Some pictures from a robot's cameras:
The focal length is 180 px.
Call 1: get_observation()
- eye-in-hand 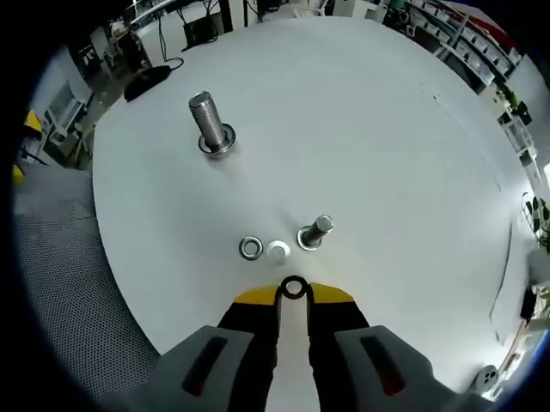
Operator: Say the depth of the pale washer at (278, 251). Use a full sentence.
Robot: In camera coordinates, the pale washer at (278, 251) has a depth of 14.5 centimetres.
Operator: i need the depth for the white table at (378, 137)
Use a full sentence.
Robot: From the viewpoint of this photo, the white table at (378, 137) is 18.3 centimetres away.
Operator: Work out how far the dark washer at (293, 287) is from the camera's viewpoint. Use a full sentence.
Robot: The range from the camera to the dark washer at (293, 287) is 13.3 centimetres.
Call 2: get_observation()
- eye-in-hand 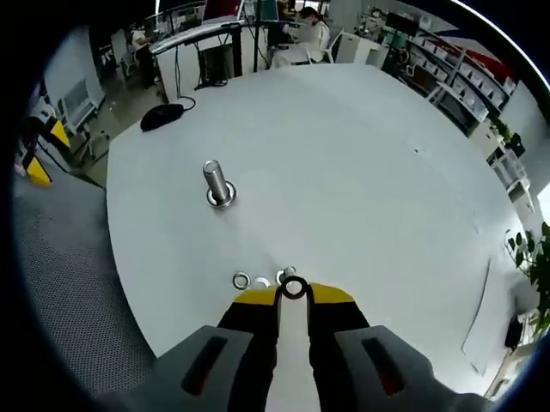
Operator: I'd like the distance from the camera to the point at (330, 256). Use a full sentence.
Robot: From where the picture was taken, the point at (330, 256) is about 20.1 centimetres away.
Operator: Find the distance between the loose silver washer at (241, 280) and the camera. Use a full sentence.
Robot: Relative to the camera, the loose silver washer at (241, 280) sits at a depth of 18.0 centimetres.
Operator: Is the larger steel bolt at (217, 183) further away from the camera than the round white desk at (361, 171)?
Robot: nope
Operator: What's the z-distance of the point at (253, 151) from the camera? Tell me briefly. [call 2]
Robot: The depth of the point at (253, 151) is 27.2 centimetres.
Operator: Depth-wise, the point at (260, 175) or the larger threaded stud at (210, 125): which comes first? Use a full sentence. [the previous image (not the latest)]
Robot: In the comparison between the point at (260, 175) and the larger threaded stud at (210, 125), the closer to the camera is the larger threaded stud at (210, 125).
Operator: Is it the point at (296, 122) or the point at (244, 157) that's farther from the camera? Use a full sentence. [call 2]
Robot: Ranking the point at (296, 122) and the point at (244, 157) by depth, the farther comes out as the point at (296, 122).
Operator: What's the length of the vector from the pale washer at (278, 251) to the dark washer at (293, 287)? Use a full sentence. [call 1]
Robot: Between the pale washer at (278, 251) and the dark washer at (293, 287), the distance is 3.3 centimetres.
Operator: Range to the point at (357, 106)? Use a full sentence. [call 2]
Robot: The distance between the lens and the point at (357, 106) is 38.2 centimetres.
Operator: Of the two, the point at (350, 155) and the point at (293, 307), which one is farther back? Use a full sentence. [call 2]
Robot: Between the point at (350, 155) and the point at (293, 307), the one lying at greater depth is the point at (350, 155).
